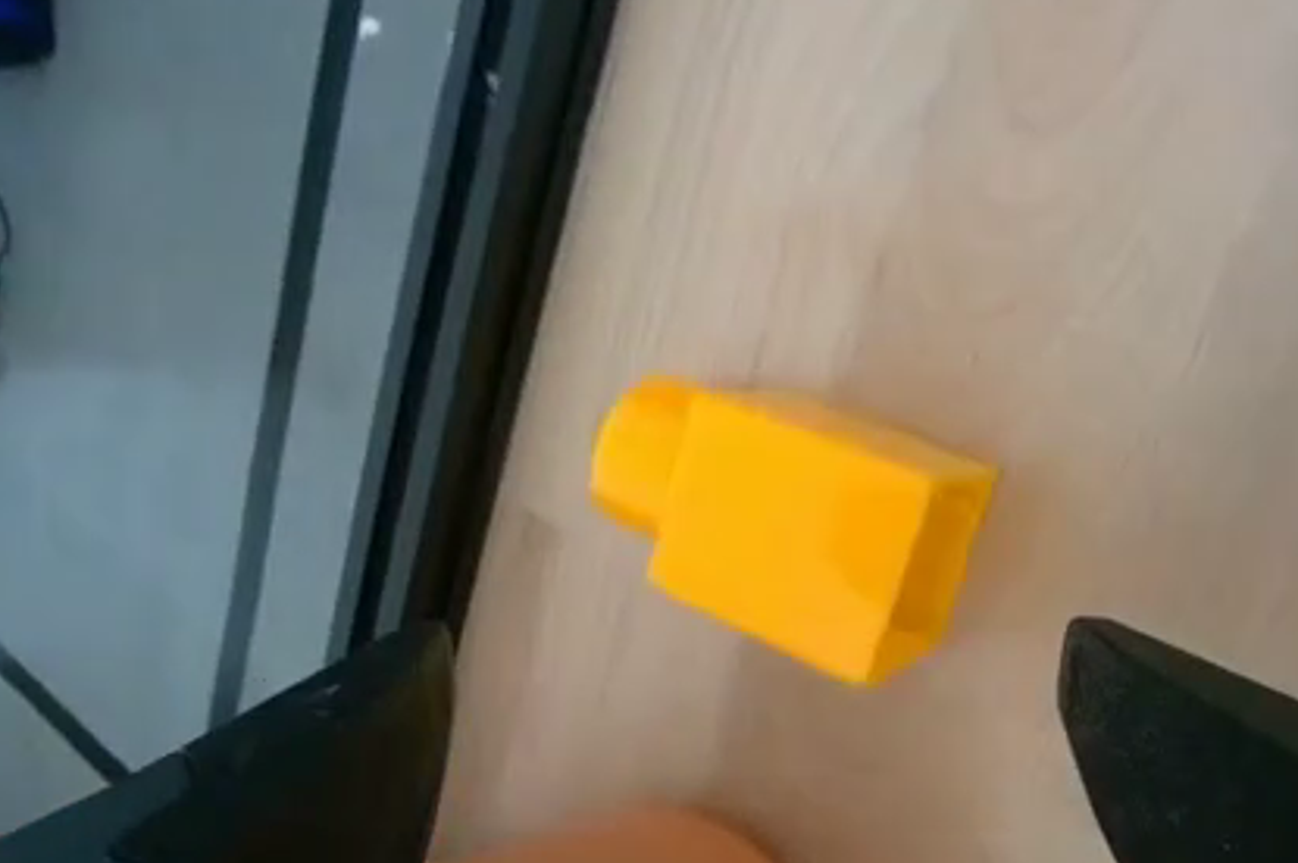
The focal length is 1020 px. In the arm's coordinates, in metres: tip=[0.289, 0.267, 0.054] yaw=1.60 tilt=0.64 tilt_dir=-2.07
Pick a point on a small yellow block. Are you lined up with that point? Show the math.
Small yellow block: pixel (796, 526)
Where the gripper would land, going straight down: (877, 638)
Offset right in the picture ≈ -0.012 m
Offset up in the picture ≈ 0.014 m
Picture right, in the arm's axes = (cos(yaw), sin(yaw)) = (cos(1.60), sin(1.60)) = (-0.029, 1.000)
Picture up, in the arm's axes = (-sin(yaw), cos(yaw)) = (-1.000, -0.029)
Move = offset right · picture right + offset up · picture up = -0.012 · (-0.029, 1.000) + 0.014 · (-1.000, -0.029) = (-0.014, -0.012) m
Goal = tip + move = (0.289, 0.267) + (-0.014, -0.012) = (0.275, 0.255) m
Length of the move = √((-0.014)² + (-0.012)²) = 0.018 m
Lined up (within 0.02 m)? 0.018 < 0.02, so yes
